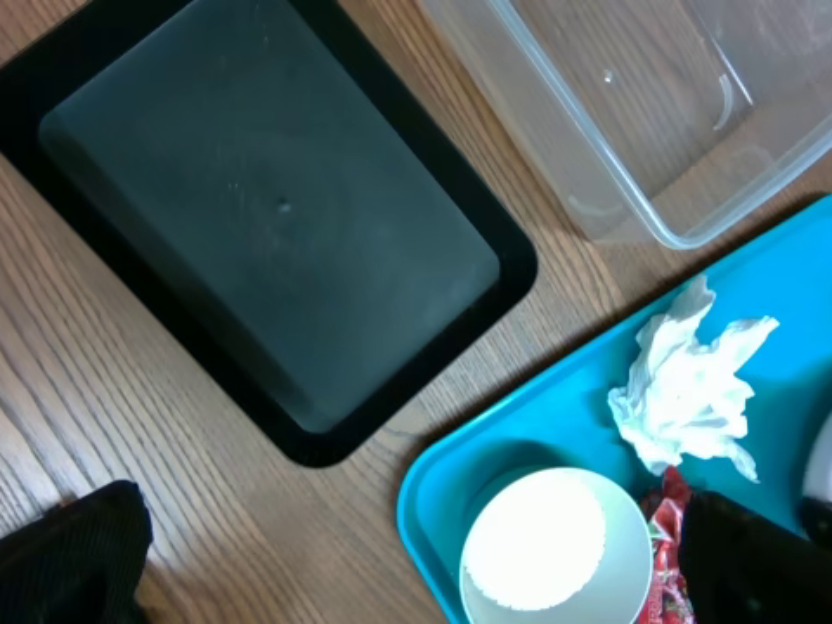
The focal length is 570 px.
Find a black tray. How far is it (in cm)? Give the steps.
Location: (212, 123)
Endpoints: (139, 295), (387, 66)
Apparent size = sqrt((387 - 139)^2 + (295 - 66)^2) = 338 px
Real size: about 20.5 cm
Depth = focal length * real size / apparent size = 570 * 20.5 / 338 = 34.6 cm
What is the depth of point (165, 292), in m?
0.334
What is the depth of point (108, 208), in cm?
32.8
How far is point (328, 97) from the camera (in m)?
0.347
